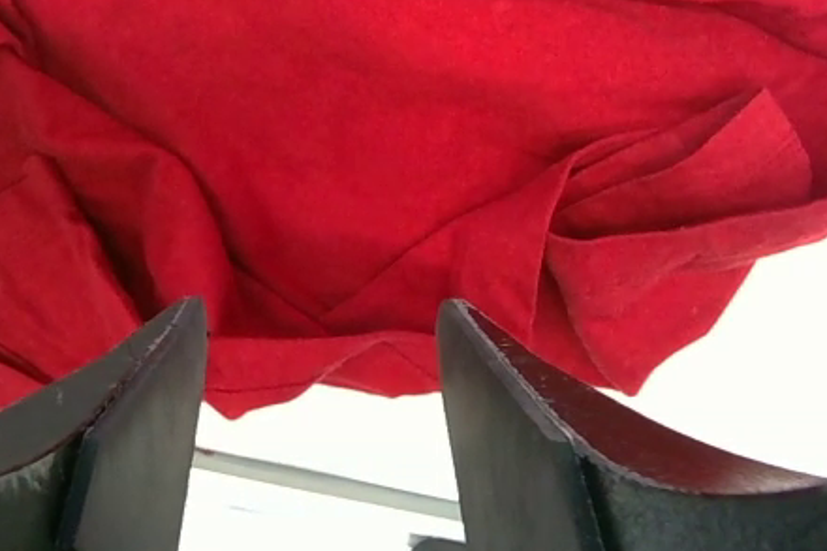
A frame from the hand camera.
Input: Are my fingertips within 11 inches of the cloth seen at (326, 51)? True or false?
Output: true
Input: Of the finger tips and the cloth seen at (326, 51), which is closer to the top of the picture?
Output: the cloth seen at (326, 51)
